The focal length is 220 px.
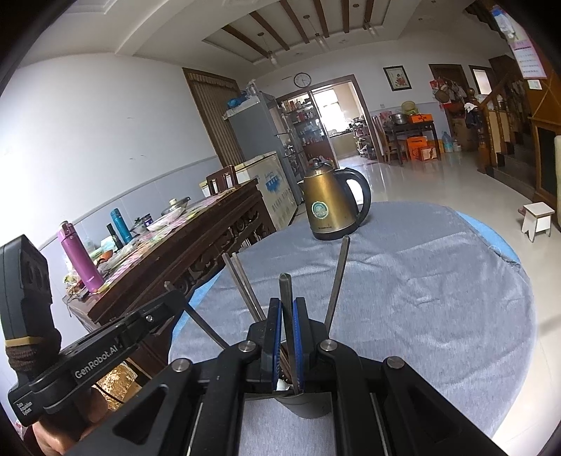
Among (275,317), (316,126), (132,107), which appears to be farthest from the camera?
(316,126)

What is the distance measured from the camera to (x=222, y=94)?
272.7 centimetres

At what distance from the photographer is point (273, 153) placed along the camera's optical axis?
2.512m

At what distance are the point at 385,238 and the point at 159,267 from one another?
2.026ft

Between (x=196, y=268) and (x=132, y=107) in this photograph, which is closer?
(x=196, y=268)

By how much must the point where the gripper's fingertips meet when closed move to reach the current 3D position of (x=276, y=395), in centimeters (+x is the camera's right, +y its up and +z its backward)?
(-0.8, -11.4, -5.2)

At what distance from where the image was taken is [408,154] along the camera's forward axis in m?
3.386

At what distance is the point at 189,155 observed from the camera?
2.005m

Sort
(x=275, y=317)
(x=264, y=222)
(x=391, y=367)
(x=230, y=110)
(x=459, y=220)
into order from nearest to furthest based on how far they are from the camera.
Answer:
1. (x=391, y=367)
2. (x=275, y=317)
3. (x=459, y=220)
4. (x=264, y=222)
5. (x=230, y=110)

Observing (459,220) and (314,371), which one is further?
(459,220)

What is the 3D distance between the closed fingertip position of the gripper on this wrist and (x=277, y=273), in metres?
0.454

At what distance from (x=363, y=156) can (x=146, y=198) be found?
4.519 metres

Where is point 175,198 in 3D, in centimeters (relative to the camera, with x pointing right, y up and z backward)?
(-99.8, 45.5, -177.5)

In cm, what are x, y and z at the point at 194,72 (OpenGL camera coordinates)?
(-127.3, 248.8, -209.8)

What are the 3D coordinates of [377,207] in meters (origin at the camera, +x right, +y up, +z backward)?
(0.336, 0.142, -0.715)

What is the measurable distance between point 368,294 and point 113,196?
66.26 inches

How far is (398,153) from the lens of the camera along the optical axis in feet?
10.859

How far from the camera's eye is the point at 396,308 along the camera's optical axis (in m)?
0.330

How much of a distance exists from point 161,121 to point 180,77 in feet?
3.071

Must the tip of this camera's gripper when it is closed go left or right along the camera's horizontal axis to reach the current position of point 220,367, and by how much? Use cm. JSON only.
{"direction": "left", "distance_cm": 2.4}

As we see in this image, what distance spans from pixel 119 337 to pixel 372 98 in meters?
4.902

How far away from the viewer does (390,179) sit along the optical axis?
283.1 centimetres

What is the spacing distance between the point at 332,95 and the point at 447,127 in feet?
8.679

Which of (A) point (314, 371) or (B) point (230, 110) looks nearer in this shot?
(A) point (314, 371)

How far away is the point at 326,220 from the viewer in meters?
0.608

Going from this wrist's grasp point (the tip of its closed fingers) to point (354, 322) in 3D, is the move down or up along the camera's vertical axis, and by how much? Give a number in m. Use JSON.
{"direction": "down", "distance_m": 0.095}

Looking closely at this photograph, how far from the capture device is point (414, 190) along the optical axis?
2202 millimetres
